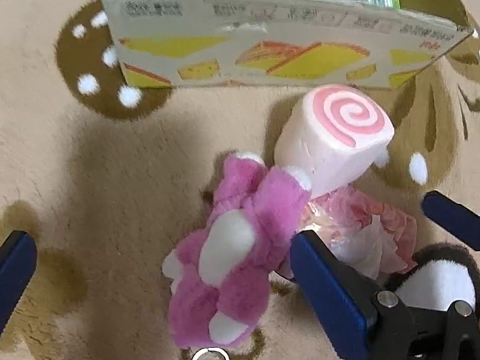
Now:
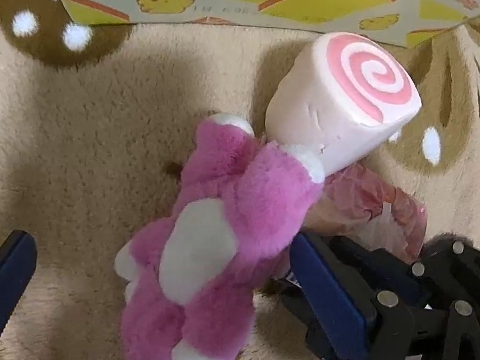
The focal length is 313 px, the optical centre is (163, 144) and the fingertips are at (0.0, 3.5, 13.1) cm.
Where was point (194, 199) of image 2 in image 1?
[223, 212]
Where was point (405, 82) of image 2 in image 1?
[379, 116]
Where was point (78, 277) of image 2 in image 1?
[131, 281]
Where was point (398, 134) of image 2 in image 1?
[386, 161]
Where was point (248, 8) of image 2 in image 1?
[258, 72]
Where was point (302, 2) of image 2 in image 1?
[297, 65]
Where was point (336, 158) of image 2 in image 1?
[323, 176]
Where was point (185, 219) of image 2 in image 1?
[216, 226]
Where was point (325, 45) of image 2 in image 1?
[312, 97]
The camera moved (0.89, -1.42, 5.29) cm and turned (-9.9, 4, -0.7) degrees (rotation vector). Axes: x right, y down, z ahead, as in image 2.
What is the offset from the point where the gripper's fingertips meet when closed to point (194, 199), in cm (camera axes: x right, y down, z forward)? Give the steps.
In image 1: (223, 212)
Lens distortion: small
With the camera's turn undone = (223, 212) rotated by (9.9, -4, 0.7) degrees = (199, 157)
Parallax in y = 157 - 199 = -42 px
Pixels from centre = 157 - 144 = 13 px
Depth = (focal length * move down - pixels from centre * move ahead) / parallax = (313 * (-1.42) - 13 * 5.29) / (-42) = (-444.46 - 68.77) / (-42) = -513.23 / (-42) = 12.2 cm
Right of the camera = (x - centre x) * depth / focal length = (194 - 163) * 12.2 / 313 = 1.2 cm
Down from the camera = (y - centre y) * depth / focal length = (199 - 144) * 12.2 / 313 = 2.1 cm
Offset = (right, down, depth) - fingertips = (1.2, 2.1, 12.2) - (0.0, 3.5, 13.1) = (1.2, -1.4, -0.9) cm
Would closing now pinch that exact spot? maybe
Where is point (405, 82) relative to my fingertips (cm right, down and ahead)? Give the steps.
In image 1: (379, 116)
Lens distortion: too large to triangulate
Estimated depth: about 11.9 cm
Right of the camera: about 12.0 cm
Down from the camera: about -3.1 cm
Offset = (right, down, depth) - fingertips = (12.0, -3.1, 11.9) - (0.0, 3.5, 13.1) = (12.0, -6.6, -1.2) cm
Would closing now pinch that exact spot? no
